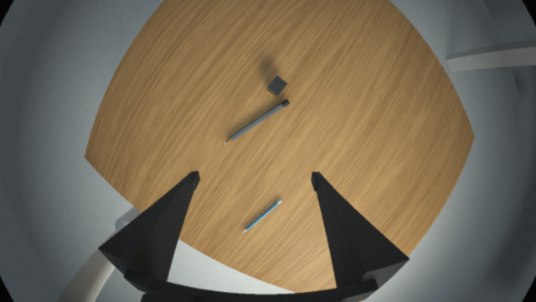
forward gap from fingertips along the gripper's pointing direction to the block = 186 millimetres.
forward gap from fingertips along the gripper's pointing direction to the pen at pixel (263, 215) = 136 millimetres.
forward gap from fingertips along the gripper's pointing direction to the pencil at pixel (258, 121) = 188 millimetres.
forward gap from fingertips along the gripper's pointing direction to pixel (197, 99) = 204 millimetres.
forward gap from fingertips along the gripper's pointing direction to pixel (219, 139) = 183 millimetres.
